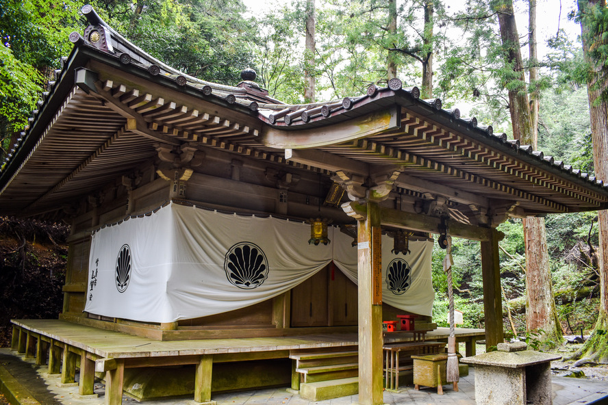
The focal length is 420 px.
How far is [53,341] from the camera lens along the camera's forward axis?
6.82 m

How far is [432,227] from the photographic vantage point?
22.1 ft

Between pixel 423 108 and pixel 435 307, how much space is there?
47.8ft

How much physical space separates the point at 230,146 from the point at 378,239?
2356 millimetres

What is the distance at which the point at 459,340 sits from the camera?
8344mm

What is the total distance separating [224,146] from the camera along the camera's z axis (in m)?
5.49

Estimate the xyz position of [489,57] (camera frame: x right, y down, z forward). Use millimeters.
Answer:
(5196, -4047, 11609)

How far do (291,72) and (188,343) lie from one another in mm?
16520

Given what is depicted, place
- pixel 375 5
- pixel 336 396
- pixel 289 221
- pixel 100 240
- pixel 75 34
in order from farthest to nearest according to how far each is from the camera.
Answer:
pixel 375 5
pixel 100 240
pixel 289 221
pixel 336 396
pixel 75 34

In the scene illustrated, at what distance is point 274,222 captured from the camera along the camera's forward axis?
6805 mm

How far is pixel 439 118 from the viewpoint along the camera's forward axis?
4230 mm

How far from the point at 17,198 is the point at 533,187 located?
10048 mm

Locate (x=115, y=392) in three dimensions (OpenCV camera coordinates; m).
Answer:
(-2.04, 2.05, 4.49)

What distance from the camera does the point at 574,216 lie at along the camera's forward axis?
17.8 metres

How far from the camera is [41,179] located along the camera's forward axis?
739 cm

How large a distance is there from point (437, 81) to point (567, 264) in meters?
9.33

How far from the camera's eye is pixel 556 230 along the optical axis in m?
18.3

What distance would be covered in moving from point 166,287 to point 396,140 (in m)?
3.65

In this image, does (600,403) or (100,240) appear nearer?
(600,403)

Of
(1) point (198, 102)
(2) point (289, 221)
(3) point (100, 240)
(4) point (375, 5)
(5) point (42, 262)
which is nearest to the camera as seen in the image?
(1) point (198, 102)

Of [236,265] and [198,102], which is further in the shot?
[236,265]

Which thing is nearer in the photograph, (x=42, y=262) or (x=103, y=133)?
(x=103, y=133)

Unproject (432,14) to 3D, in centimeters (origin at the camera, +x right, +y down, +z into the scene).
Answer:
(438, -642, 1418)
